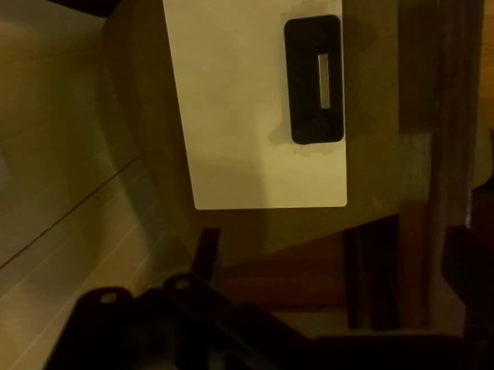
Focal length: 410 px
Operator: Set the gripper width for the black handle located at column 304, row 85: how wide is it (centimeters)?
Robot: Looks like 6.0 centimeters.
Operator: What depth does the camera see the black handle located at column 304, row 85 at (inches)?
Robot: Roughly 17.9 inches from the viewpoint.
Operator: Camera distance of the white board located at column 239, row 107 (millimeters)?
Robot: I'd estimate 489 millimeters.
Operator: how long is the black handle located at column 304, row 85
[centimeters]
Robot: I'd guess 13.2 centimeters.
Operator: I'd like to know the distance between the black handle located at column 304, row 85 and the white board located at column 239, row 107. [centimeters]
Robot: About 8.2 centimeters, straight-line.
